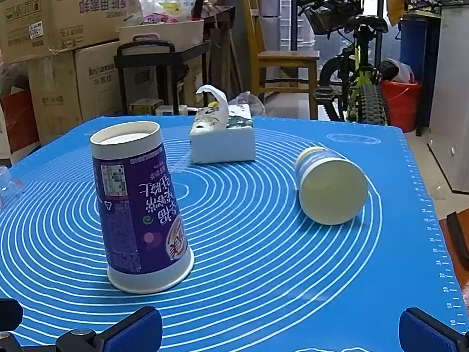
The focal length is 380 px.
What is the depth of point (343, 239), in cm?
35.2
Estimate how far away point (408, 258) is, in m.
0.326
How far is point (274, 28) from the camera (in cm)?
248.9
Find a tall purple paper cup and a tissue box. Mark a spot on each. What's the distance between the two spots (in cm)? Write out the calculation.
Tall purple paper cup: pixel (149, 256), depth ≈ 27.1 cm
Tissue box: pixel (213, 140), depth ≈ 48.7 cm
Offset across the image ≈ 13.7 cm
Depth offset = 48.7 - 27.1 = 21.6 cm
Distance = sqrt(offset across the image^2 + depth offset^2) = sqrt(13.7^2 + 21.6^2) = 25.6 cm
